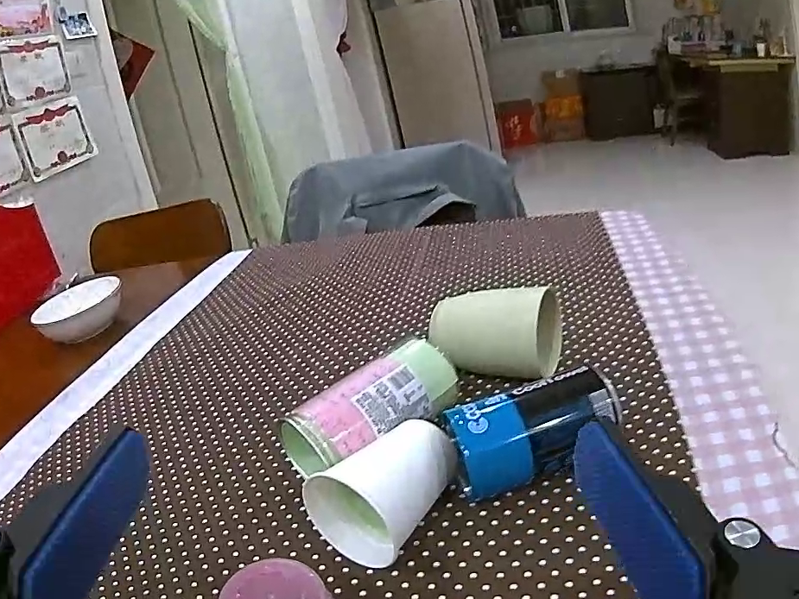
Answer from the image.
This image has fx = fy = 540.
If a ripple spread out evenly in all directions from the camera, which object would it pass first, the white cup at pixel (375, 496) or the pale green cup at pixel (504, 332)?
The white cup.

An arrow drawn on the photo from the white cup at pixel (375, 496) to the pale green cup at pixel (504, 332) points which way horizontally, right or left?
Right.

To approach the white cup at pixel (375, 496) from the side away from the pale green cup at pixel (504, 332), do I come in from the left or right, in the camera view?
Left.

